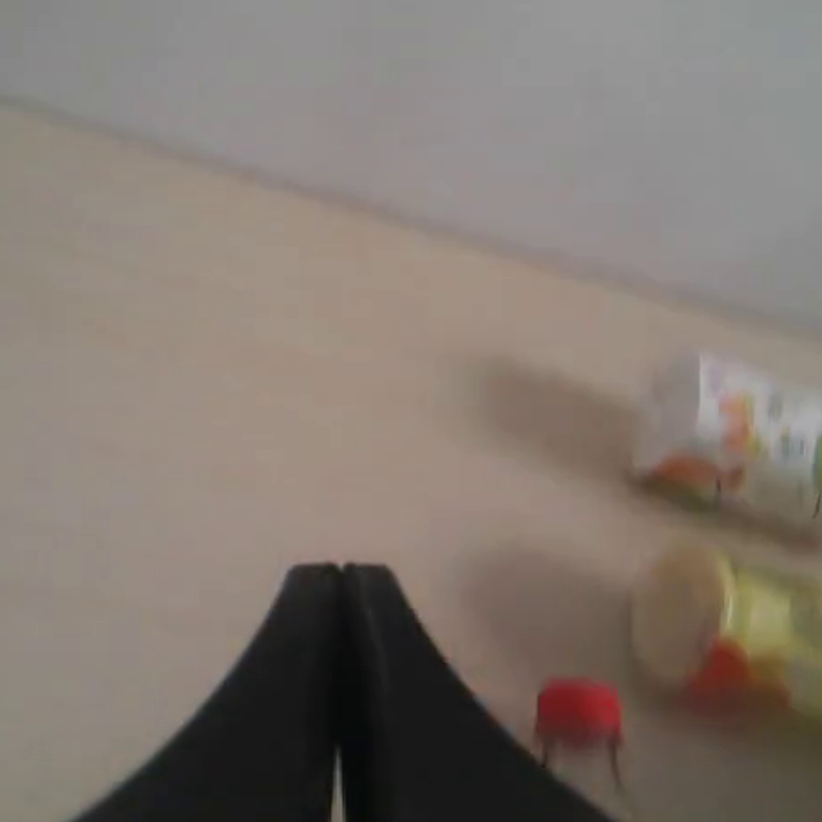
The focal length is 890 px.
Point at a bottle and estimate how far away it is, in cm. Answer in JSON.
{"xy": [734, 439], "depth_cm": 41.8}
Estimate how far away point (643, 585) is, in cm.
39.6
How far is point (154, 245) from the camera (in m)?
0.461
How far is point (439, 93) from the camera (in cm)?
46.9
